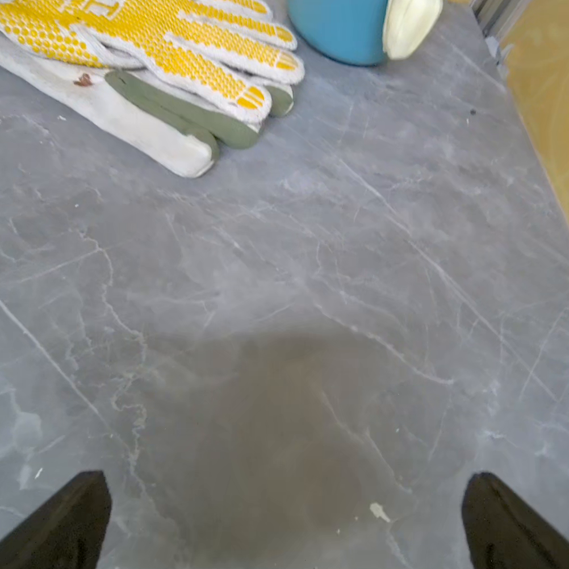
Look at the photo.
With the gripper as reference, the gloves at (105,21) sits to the left.
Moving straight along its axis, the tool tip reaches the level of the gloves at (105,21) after 21.5 centimetres.
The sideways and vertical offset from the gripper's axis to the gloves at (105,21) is 10.9 centimetres to the left and 11.3 centimetres up.
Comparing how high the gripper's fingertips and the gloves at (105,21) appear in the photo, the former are lower.
